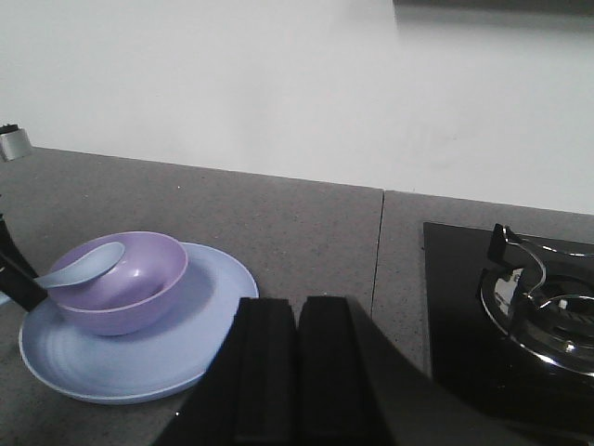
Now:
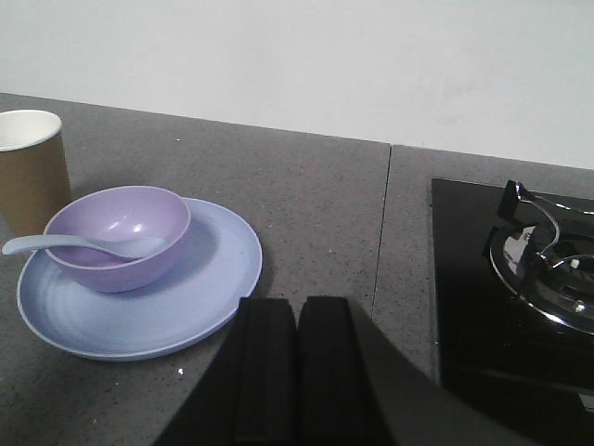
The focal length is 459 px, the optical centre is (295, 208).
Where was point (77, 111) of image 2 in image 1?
[81, 161]
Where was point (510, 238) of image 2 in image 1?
[500, 280]
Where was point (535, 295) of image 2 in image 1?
[525, 335]
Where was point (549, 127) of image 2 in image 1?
[534, 173]
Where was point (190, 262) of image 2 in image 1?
[188, 305]
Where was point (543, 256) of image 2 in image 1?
[530, 297]
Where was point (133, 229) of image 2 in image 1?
[132, 274]
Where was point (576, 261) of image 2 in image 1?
[564, 302]
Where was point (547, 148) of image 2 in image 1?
[533, 192]
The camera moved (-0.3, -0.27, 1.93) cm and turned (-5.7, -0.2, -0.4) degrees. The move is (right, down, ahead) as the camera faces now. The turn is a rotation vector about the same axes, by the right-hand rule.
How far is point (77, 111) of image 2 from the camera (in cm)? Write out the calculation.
In image 1: (81, 161)
Lens distortion: small
Corrected for the turn = (81, 161) rotated by (5.7, 0.2, 0.4) degrees = (80, 113)
Parallax in x = 80 - 77 = 3 px, too small to triangulate
Depth: about 80.8 cm
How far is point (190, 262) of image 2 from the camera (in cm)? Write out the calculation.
In image 1: (188, 305)
Lens distortion: small
Corrected for the turn = (188, 305) rotated by (5.7, 0.2, 0.4) degrees = (191, 257)
Parallax in y = 257 - 262 = -5 px, too small to triangulate
Depth: about 48.2 cm
